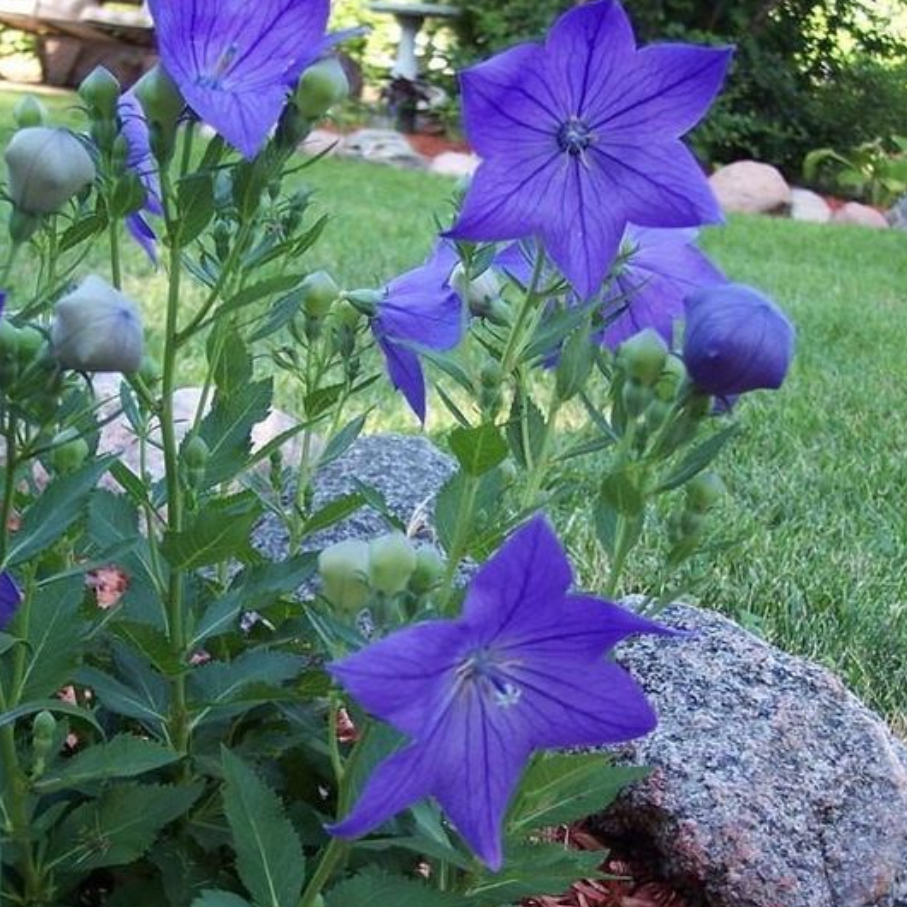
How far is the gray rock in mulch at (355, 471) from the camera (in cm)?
86.0
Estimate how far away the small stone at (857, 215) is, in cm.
311.8
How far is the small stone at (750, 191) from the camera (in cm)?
305.7
